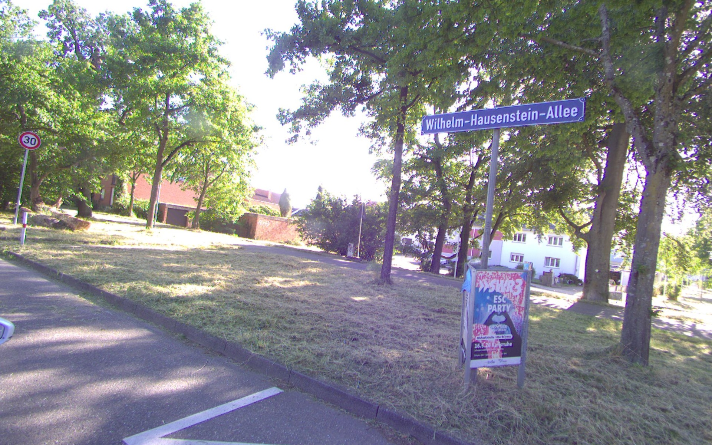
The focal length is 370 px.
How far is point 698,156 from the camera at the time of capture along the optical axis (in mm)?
4460

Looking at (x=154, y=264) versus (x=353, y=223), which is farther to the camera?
(x=353, y=223)

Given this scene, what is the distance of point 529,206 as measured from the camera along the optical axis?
19.9 metres

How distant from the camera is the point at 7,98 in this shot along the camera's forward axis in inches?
599

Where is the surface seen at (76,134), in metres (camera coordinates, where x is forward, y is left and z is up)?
(17.87, 13.74, 4.62)

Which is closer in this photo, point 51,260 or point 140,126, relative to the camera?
point 51,260

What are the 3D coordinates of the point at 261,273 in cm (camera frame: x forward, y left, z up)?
(952, 249, -102)

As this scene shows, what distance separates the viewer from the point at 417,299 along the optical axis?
839 cm

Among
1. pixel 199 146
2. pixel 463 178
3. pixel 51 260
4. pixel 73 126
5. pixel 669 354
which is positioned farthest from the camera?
pixel 463 178

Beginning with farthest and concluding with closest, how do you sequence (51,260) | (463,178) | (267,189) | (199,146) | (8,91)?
(267,189), (463,178), (199,146), (8,91), (51,260)

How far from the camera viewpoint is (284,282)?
861cm

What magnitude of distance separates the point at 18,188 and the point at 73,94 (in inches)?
260

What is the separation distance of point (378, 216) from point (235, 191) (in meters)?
13.9

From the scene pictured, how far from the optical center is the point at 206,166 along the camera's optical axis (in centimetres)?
2787

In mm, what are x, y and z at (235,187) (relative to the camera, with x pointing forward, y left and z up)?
(31409, 10459, 3679)

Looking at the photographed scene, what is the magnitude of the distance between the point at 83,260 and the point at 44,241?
14.9ft

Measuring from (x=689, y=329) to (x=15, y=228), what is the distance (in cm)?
2073

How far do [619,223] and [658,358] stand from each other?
557 inches

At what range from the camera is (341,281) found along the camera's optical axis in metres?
10.1

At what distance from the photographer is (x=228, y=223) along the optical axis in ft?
98.1

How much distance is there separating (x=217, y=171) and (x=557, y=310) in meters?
28.0

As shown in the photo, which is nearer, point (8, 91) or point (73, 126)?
point (8, 91)

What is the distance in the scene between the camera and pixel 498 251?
168 feet
